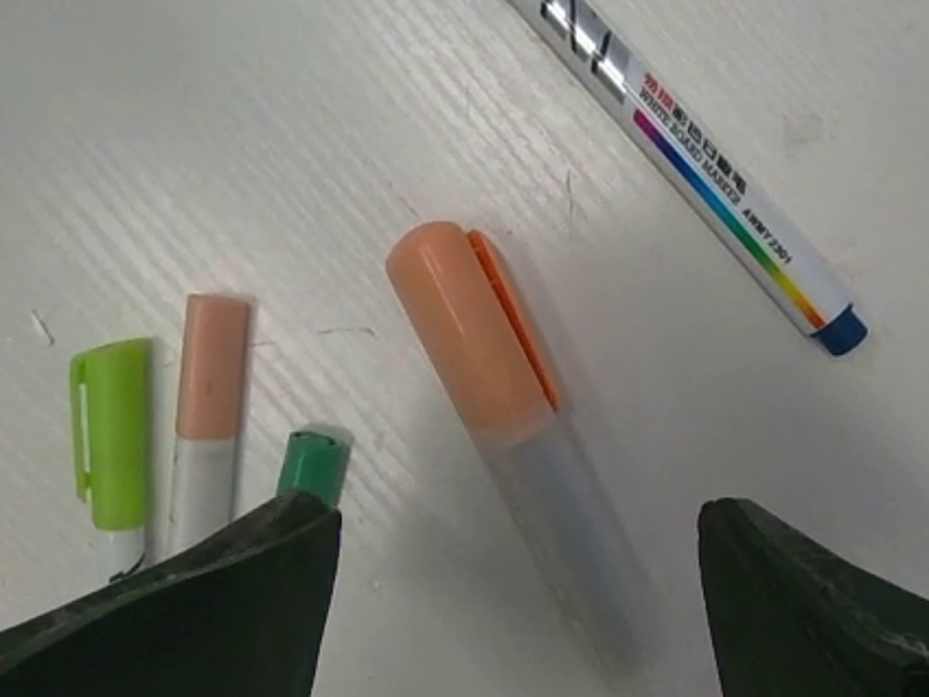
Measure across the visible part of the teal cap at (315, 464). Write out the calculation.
Physical size ~ 1.3 cm
Edge pixels: (286, 457), (344, 471)
Apparent size = sqrt((344 - 286)**2 + (471 - 457)**2) = 60 px
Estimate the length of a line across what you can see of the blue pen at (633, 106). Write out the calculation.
Physical size ~ 1.1 cm
Edge pixels: (618, 121), (662, 82)
Apparent size = sqrt((662 - 618)**2 + (121 - 82)**2) = 59 px
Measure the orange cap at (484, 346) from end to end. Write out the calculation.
Physical size ~ 4.5 cm
Edge pixels: (425, 227), (528, 433)
Apparent size = sqrt((528 - 425)**2 + (433 - 227)**2) = 230 px
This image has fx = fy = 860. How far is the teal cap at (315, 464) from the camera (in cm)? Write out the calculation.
Depth = focal length * physical size / apparent size = 860 * 1.3 / 60 = 18.6 cm
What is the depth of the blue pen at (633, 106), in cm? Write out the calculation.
Depth = focal length * physical size / apparent size = 860 * 1.1 / 59 = 16.0 cm
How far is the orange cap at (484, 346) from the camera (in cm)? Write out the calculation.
Depth = focal length * physical size / apparent size = 860 * 4.5 / 230 = 16.8 cm
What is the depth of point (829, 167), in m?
0.174
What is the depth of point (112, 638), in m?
0.080
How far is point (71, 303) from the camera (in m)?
0.190
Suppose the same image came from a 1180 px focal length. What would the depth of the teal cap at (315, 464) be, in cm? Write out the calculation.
Depth = focal length * physical size / apparent size = 1180 * 1.3 / 60 = 25.6 cm
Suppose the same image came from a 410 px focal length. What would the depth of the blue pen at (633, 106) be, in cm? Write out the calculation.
Depth = focal length * physical size / apparent size = 410 * 1.1 / 59 = 7.6 cm
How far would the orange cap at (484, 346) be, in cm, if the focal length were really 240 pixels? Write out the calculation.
Depth = focal length * physical size / apparent size = 240 * 4.5 / 230 = 4.7 cm
